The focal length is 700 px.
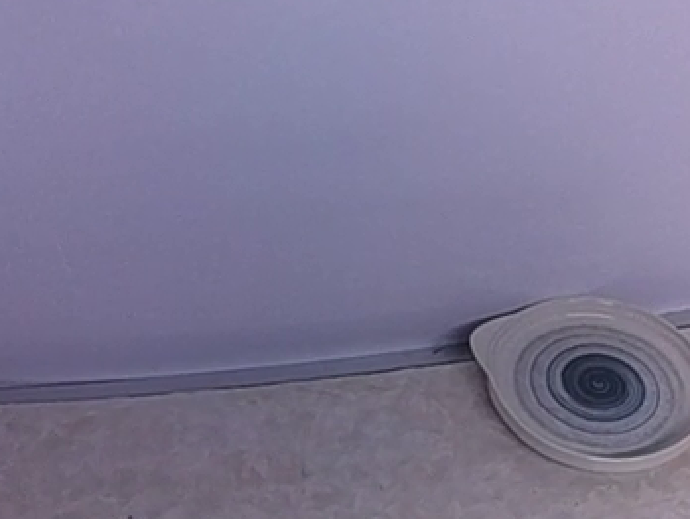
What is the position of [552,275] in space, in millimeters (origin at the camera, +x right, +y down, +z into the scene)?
(181, 14, 590)

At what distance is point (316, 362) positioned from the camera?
0.602 meters

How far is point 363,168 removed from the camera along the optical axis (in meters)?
0.509

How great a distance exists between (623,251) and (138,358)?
439mm

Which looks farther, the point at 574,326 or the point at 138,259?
the point at 574,326

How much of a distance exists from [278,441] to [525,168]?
0.924ft

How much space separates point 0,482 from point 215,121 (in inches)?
12.66

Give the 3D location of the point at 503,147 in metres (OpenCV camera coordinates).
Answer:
(0.119, -0.085, 0.511)

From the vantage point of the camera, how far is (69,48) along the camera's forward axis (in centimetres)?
43.1

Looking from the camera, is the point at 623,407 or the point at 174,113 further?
the point at 623,407

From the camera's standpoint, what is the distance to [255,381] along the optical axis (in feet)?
1.894

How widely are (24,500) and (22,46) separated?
0.324 metres

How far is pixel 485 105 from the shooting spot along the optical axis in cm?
48.9

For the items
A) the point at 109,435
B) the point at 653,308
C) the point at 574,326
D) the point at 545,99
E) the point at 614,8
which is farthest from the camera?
the point at 653,308

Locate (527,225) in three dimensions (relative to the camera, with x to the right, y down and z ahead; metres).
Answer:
(0.149, -0.027, 0.555)

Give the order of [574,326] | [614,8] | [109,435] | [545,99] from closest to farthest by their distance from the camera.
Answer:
1. [614,8]
2. [545,99]
3. [109,435]
4. [574,326]

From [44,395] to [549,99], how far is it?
487 mm

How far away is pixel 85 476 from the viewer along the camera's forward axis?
0.488 m

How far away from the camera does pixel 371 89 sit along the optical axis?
0.473 meters

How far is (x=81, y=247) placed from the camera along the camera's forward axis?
52.2cm

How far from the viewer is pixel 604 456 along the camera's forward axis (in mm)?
454

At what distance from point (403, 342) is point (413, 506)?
0.180 metres

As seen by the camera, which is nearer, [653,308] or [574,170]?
[574,170]
